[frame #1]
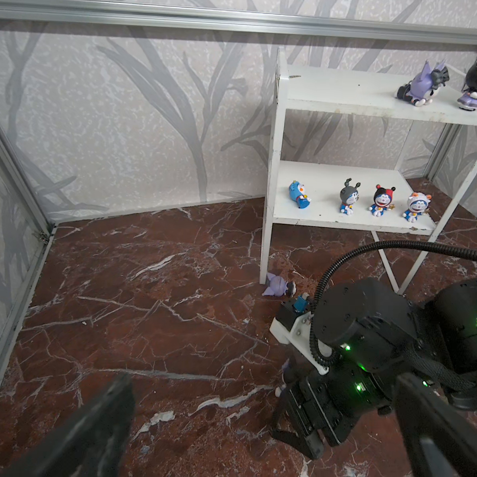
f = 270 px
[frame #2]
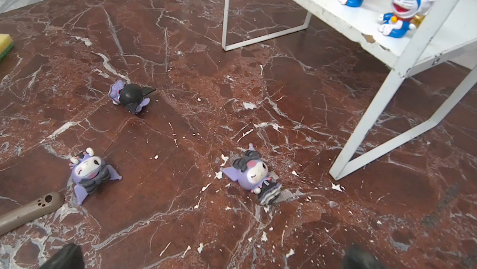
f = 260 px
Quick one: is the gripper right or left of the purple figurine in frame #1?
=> Left
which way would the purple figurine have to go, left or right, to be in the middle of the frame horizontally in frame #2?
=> Right
